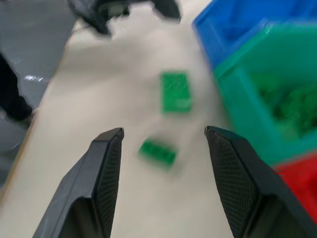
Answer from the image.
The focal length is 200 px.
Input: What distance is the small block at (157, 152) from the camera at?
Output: Depth: 0.18 m.
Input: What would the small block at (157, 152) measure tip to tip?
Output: 0.03 m.
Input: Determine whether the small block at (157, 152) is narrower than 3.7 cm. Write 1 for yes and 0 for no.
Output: 1
